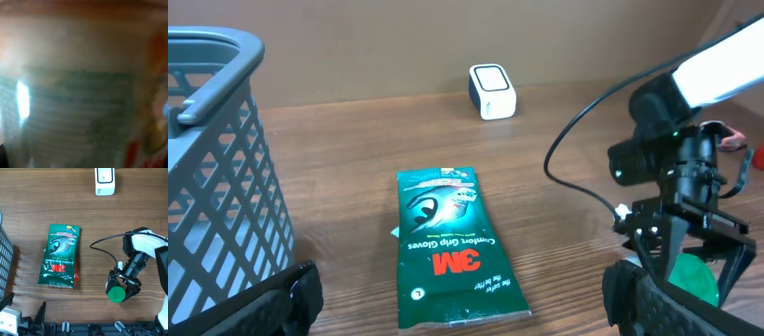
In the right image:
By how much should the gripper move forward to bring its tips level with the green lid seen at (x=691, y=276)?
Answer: 164mm
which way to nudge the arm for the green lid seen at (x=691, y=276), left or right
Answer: right
